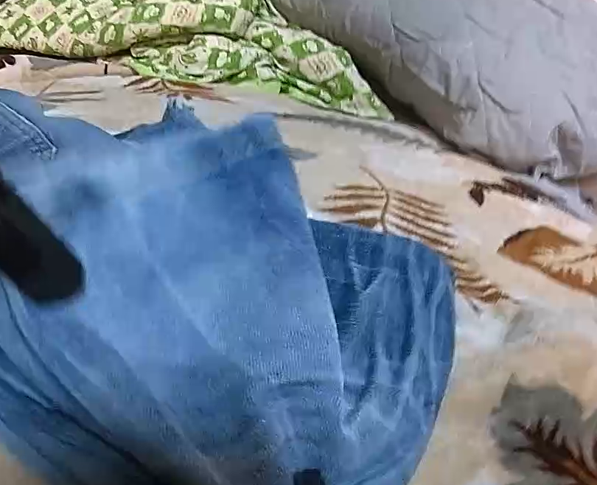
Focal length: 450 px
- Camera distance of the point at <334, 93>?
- around 0.582 metres
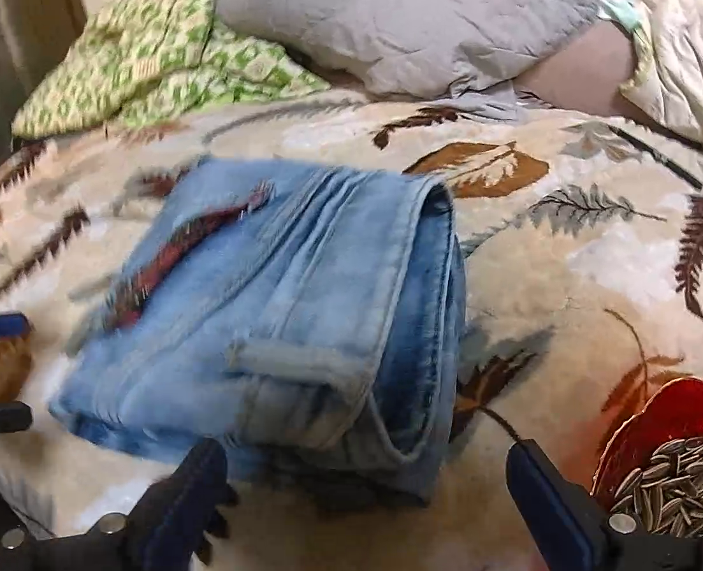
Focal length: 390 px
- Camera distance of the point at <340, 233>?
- around 0.200 metres
